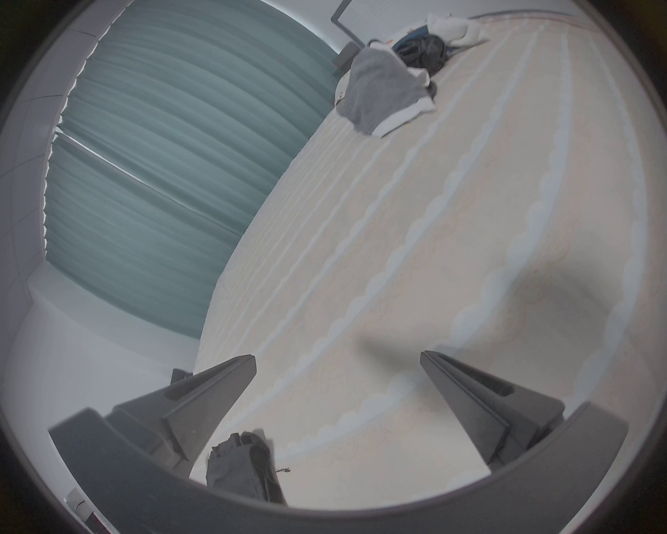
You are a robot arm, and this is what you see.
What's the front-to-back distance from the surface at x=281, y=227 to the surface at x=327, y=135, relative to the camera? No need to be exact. 144 millimetres
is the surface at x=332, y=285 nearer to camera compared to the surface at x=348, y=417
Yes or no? no
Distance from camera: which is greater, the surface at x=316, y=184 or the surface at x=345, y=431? the surface at x=316, y=184
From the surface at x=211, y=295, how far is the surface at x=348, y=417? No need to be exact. 2088 millimetres
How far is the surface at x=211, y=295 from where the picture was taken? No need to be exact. 1713 millimetres
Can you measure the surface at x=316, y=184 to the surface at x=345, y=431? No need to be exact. 432 millimetres
